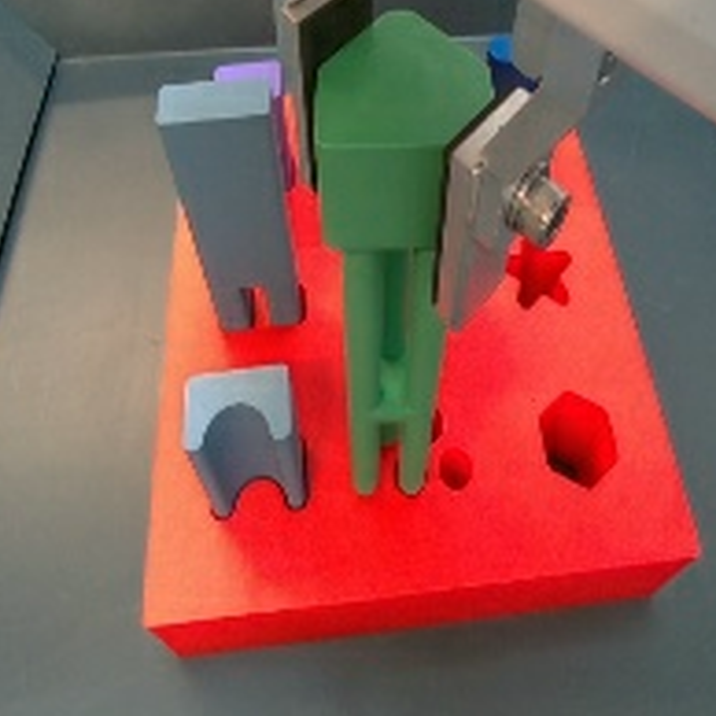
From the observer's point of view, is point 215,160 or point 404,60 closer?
point 404,60

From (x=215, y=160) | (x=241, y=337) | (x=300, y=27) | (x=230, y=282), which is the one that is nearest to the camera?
(x=300, y=27)

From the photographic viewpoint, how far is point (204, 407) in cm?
21.1

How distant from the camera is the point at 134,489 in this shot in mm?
304

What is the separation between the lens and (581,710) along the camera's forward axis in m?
0.26

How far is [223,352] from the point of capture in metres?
0.28

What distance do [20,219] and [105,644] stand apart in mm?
224

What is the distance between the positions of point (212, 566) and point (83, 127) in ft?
0.95

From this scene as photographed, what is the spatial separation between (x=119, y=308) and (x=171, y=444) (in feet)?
0.39

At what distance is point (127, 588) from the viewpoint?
28.5cm

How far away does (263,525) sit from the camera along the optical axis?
245mm

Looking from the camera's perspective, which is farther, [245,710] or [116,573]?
[116,573]

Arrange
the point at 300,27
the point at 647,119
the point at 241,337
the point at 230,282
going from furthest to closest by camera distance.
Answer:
the point at 647,119 → the point at 241,337 → the point at 230,282 → the point at 300,27

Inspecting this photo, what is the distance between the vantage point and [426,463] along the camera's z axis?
232mm

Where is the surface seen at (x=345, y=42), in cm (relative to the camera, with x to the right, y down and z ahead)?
(-0.3, -6.2, 14.9)

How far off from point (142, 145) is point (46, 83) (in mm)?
92

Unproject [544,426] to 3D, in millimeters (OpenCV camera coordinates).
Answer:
(90, 25, 276)

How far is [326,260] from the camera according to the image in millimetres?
298

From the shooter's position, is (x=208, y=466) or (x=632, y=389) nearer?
(x=208, y=466)

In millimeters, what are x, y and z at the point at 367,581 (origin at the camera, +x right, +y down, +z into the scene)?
(4, 68, 235)

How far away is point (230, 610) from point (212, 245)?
11.1 centimetres

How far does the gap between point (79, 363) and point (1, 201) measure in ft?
0.37

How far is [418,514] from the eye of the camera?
0.804ft
